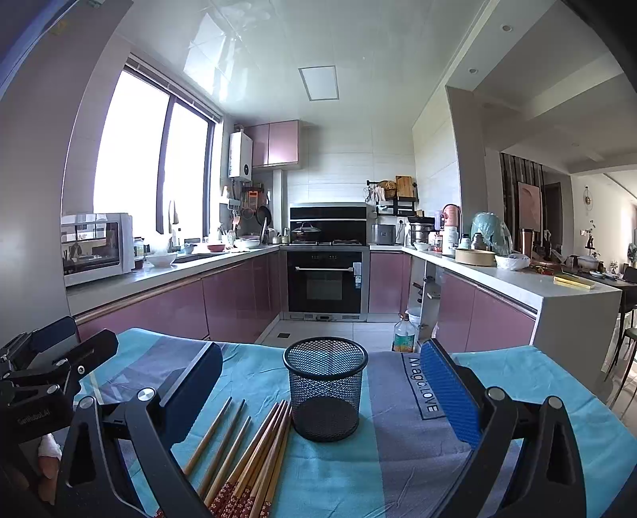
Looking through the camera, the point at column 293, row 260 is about 243.3 cm away.
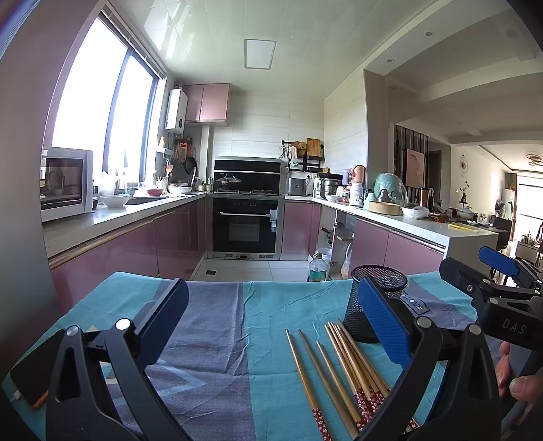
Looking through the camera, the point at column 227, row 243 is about 242.2 cm away.
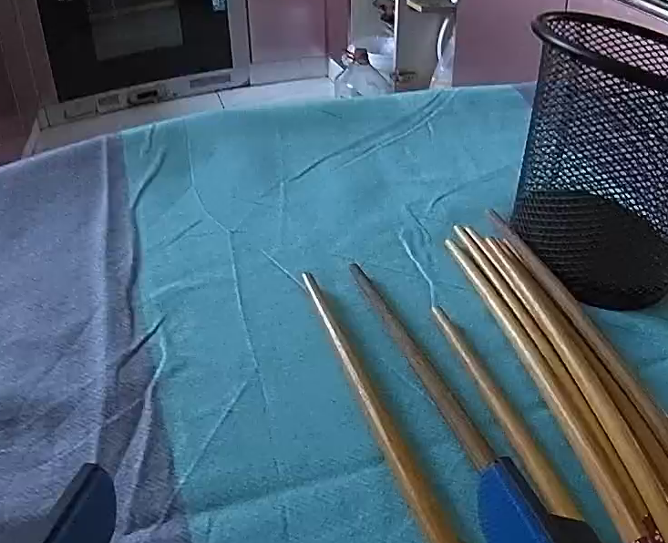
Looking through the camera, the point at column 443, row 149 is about 29.9 cm away.
